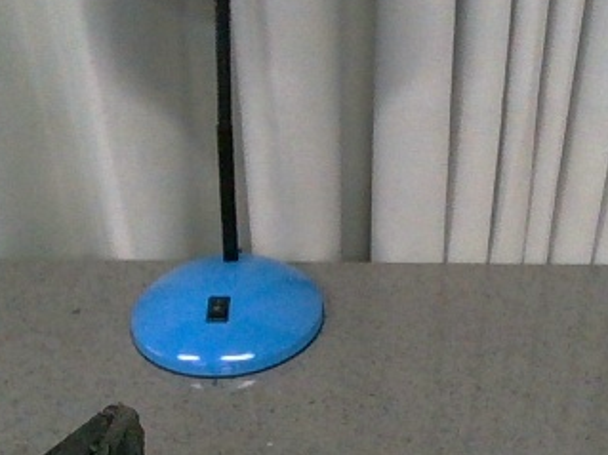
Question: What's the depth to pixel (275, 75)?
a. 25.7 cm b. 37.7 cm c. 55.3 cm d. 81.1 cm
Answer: c

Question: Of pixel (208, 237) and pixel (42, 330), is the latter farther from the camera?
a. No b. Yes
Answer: a

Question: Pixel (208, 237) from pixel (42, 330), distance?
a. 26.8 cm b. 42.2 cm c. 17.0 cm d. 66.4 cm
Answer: c

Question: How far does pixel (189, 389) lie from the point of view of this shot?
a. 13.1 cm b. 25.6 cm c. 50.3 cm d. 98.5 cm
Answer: c

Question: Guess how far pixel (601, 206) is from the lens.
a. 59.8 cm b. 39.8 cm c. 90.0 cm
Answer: a

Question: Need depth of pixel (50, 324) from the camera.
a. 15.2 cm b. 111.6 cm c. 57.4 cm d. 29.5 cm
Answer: c

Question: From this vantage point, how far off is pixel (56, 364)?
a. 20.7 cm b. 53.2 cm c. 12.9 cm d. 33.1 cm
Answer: b

